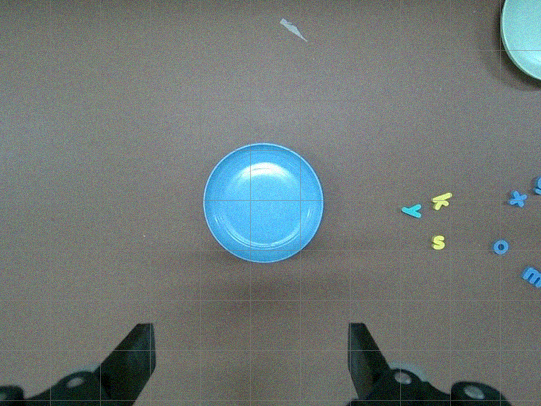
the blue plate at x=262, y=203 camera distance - 55.5 cm
